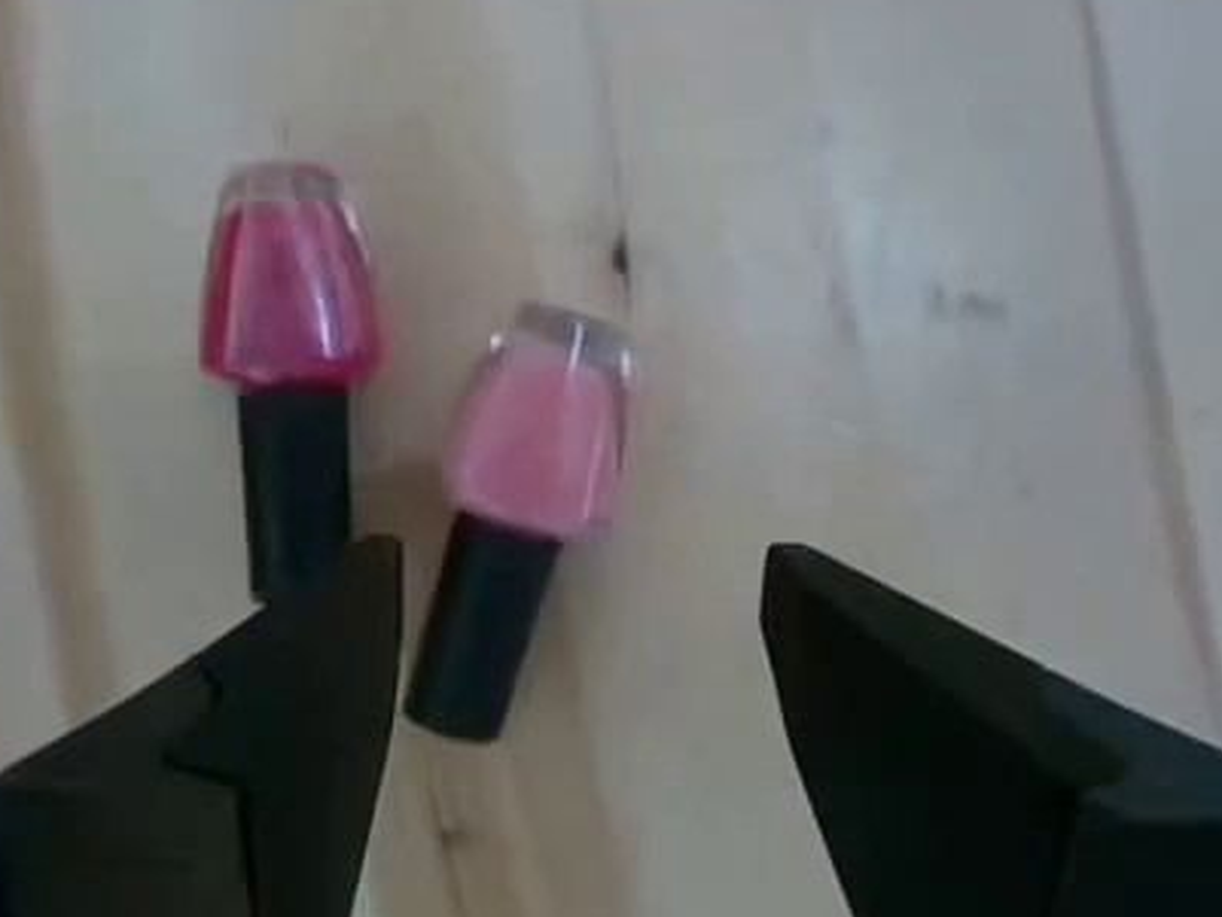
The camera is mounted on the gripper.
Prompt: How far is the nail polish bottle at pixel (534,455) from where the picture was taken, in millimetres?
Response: 149 millimetres.

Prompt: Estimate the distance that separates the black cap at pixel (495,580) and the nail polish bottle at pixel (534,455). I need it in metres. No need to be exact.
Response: 0.02 metres.

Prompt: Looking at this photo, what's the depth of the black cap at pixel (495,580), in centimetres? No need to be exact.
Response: 15 centimetres.

